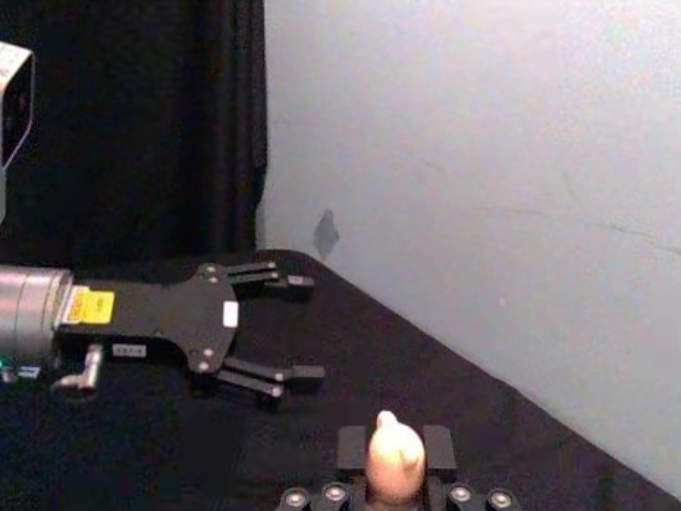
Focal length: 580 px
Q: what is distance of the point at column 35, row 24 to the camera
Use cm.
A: 81.5
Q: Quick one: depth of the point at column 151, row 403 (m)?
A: 0.490
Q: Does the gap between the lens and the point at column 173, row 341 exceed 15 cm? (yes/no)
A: yes
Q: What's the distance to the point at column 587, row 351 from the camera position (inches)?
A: 18.5
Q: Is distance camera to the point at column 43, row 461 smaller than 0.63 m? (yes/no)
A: yes
